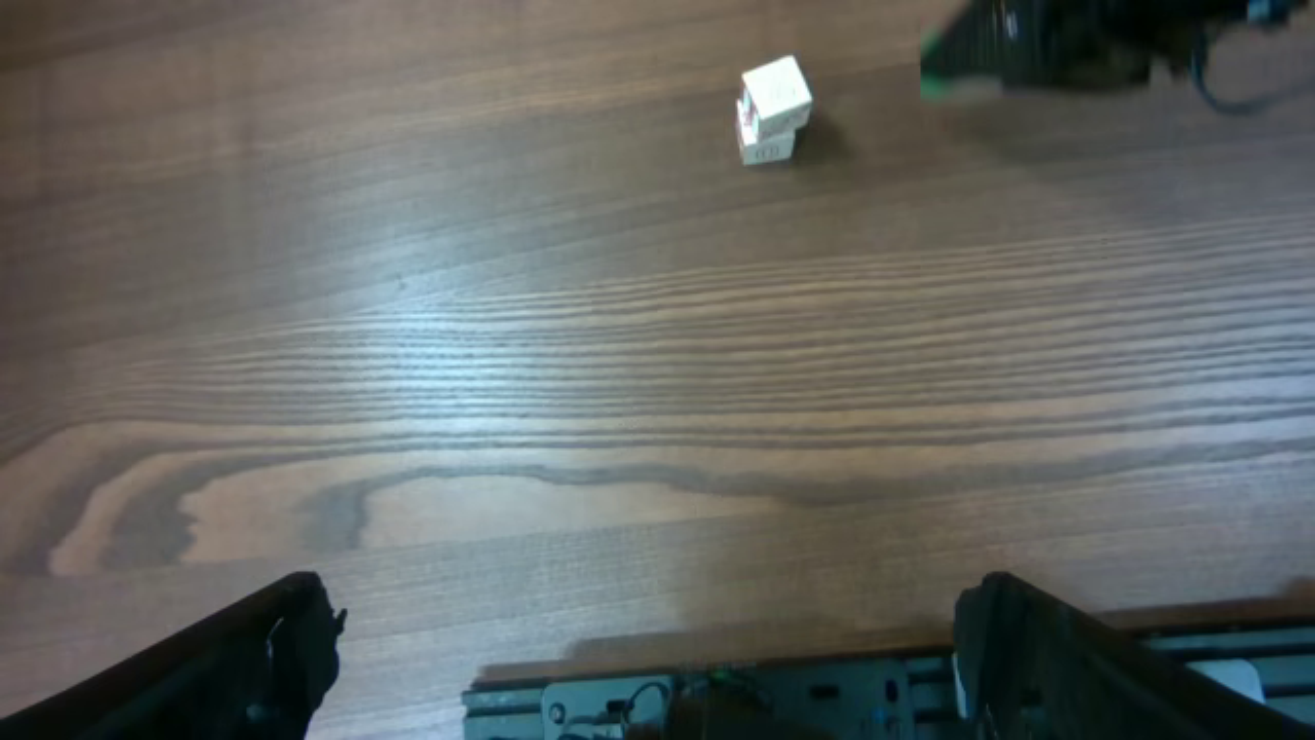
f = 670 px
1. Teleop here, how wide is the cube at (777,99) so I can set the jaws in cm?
3.4
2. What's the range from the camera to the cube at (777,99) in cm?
36.0
